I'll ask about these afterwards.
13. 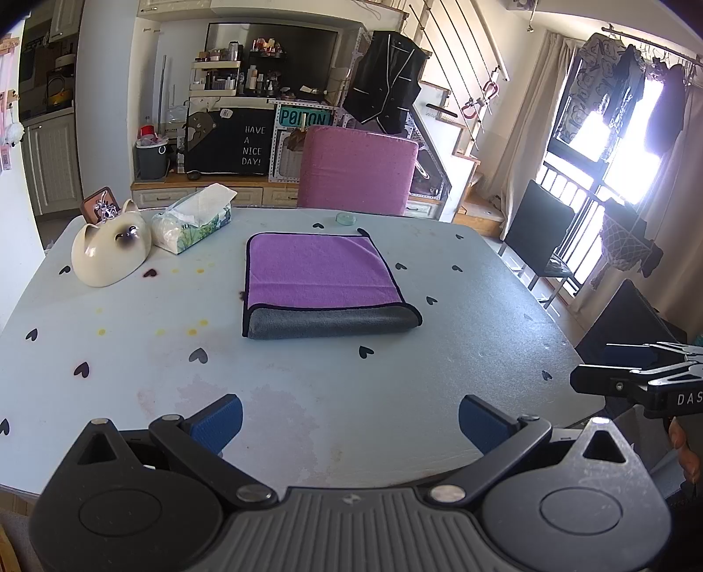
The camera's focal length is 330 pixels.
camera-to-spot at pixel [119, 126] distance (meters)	1.5
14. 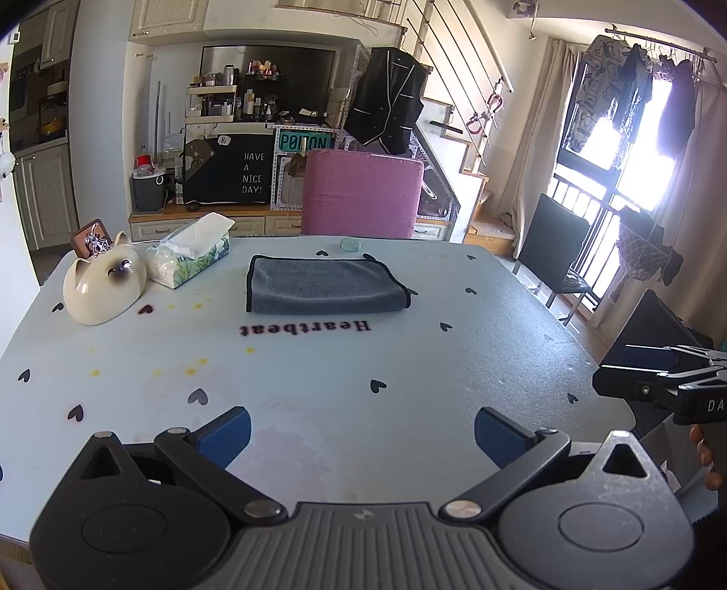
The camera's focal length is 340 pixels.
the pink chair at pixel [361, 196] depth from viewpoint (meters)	2.0
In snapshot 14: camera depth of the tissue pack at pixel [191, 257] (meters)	0.6
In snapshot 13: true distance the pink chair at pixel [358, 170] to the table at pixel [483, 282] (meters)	1.5
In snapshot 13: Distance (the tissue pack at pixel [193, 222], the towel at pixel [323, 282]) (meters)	0.3
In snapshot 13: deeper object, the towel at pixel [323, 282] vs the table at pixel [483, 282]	table
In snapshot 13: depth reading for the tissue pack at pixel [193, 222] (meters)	0.6
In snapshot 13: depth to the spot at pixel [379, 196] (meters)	2.1
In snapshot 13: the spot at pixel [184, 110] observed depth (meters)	1.9
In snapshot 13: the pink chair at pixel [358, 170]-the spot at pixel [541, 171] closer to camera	pink chair at pixel [358, 170]
